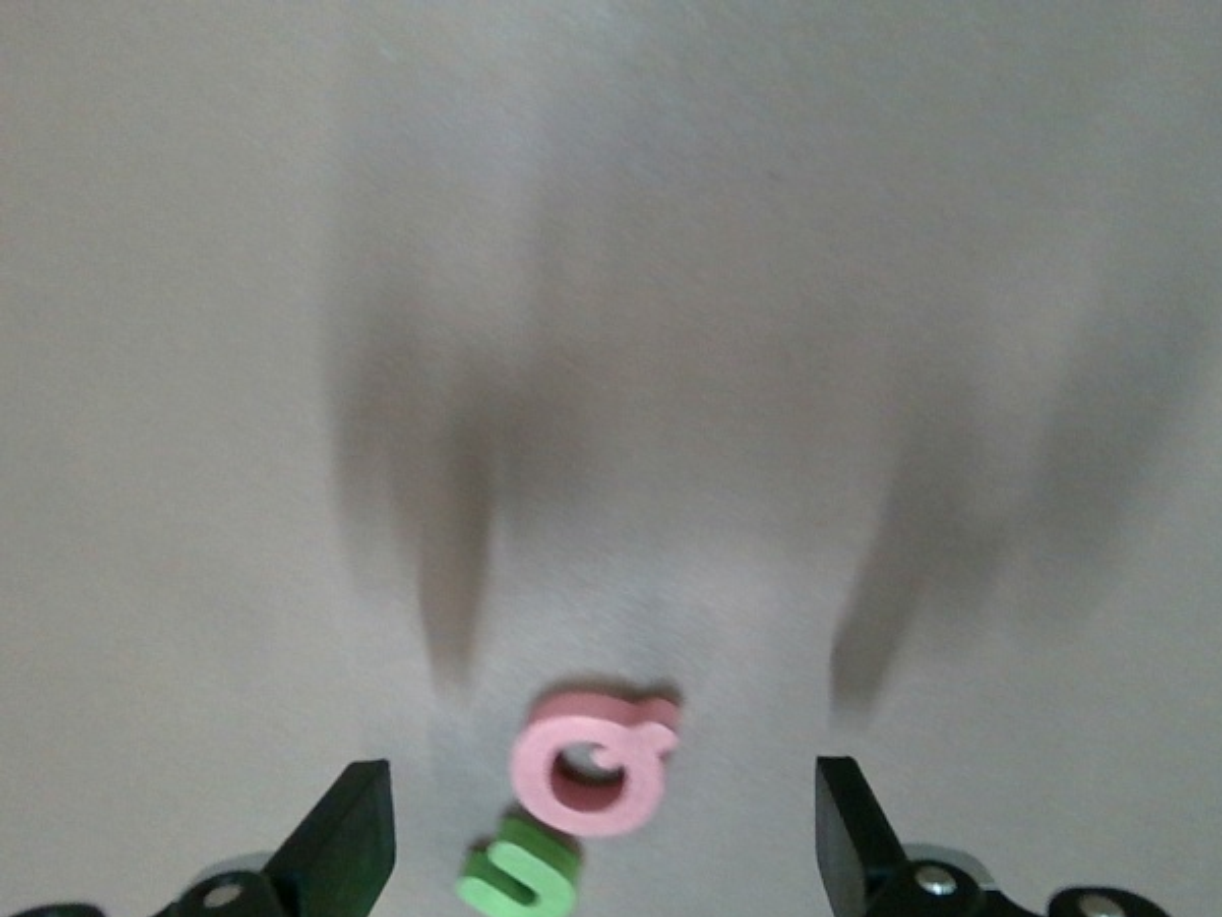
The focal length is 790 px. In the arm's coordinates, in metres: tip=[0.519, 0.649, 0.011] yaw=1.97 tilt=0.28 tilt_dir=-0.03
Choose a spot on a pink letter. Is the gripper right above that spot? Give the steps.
Pink letter: pixel (631, 737)
Going straight down, the gripper lands at: (609, 752)
Offset right in the image: about 0.005 m
Offset up in the image: about 0.003 m
Image right, in the arm's axes = (cos(yaw), sin(yaw)) = (cos(1.97), sin(1.97)) = (-0.389, 0.921)
Image up, in the arm's axes = (-sin(yaw), cos(yaw)) = (-0.921, -0.389)
Move = offset right * image right + offset up * image up = 0.005 * (-0.389, 0.921) + 0.003 * (-0.921, -0.389) = (-0.005, 0.003) m
Goal = tip + move = (0.519, 0.649) + (-0.005, 0.003) = (0.514, 0.652) m
Length of the move = sqrt((-0.005)^2 + 0.003^2) = 0.006 m
Lined up (within 0.02 m)? 0.006 < 0.02, so yes
